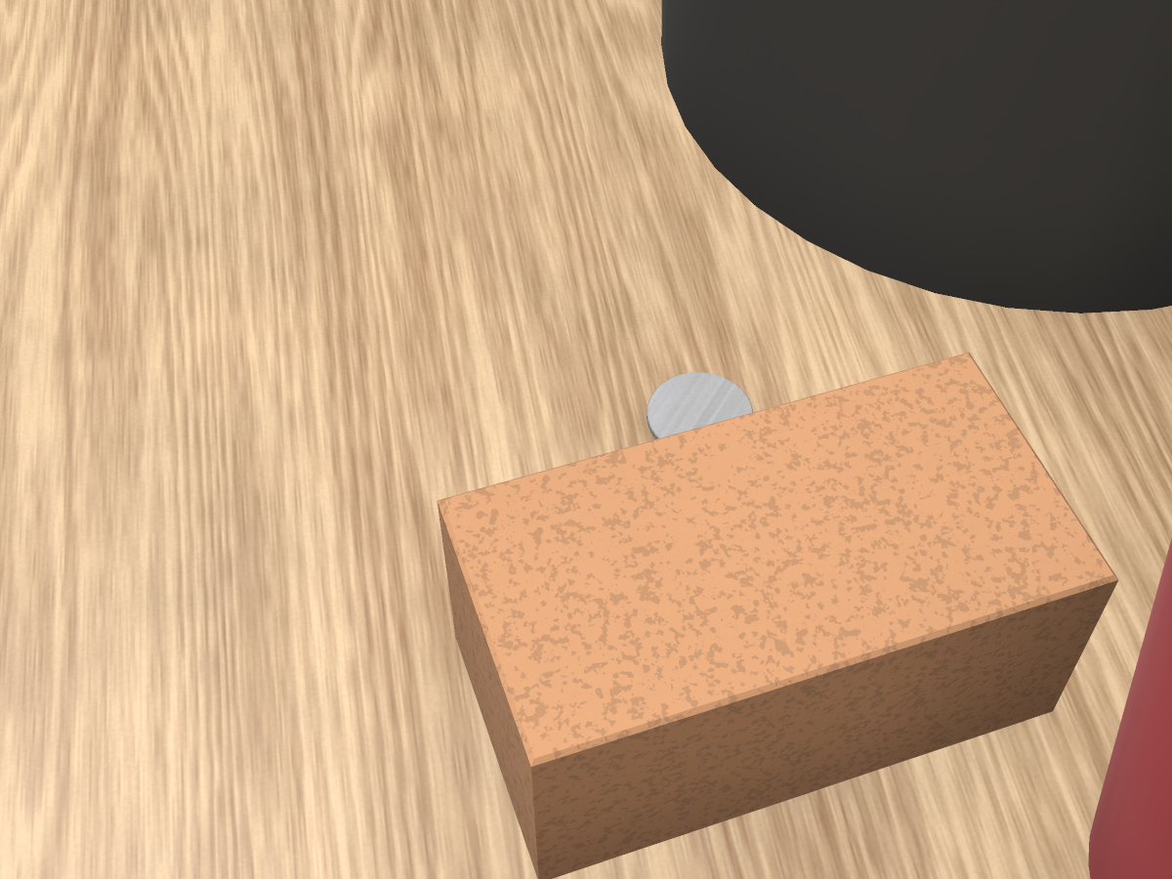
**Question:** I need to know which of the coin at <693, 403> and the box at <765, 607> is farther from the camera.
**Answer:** coin

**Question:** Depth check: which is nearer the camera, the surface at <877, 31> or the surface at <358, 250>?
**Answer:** surface at <877, 31>

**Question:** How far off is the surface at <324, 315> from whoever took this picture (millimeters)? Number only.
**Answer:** 362

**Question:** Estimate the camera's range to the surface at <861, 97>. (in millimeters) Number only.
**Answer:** 334

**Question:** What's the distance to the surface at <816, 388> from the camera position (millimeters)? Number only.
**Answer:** 349

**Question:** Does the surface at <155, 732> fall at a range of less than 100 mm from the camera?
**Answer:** No.

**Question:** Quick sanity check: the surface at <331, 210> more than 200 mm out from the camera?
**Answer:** Yes.

